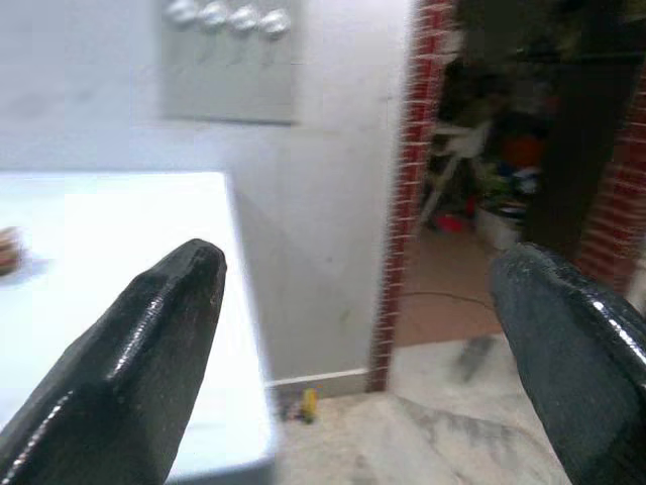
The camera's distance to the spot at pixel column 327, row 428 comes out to 113 centimetres.
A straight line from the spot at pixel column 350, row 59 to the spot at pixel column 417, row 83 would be 17 centimetres long.
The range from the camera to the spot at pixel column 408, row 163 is 103 centimetres.
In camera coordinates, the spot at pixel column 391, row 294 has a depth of 116 centimetres.
